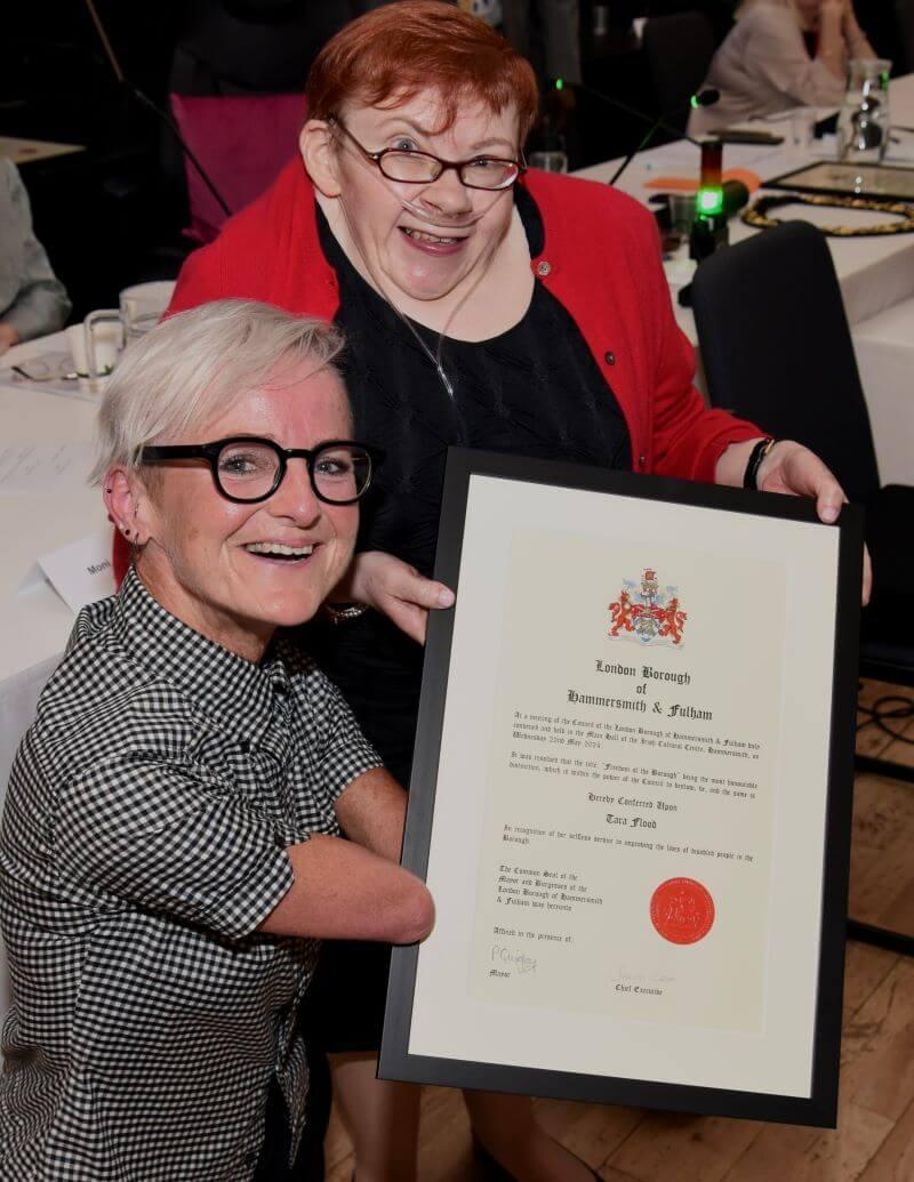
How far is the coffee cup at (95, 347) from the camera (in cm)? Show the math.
Opposite edges: (96, 310), (96, 393)
Real size ~ 16.5 cm
Size in pixels = 393 - 310 = 83 px
Focal length ~ 1360 px
Distance = focal length * real size / size in pixels = 1360 * 16.5 / 83 = 270.4 cm
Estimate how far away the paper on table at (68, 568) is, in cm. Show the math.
Opposite edges: (22, 592), (112, 547)
Real size ~ 13.9 cm
Size in pixels = sqrt((112 - 22)**2 + (592 - 547)**2) = 101 px
Distance = focal length * real size / size in pixels = 1360 * 13.9 / 101 = 187.2 cm
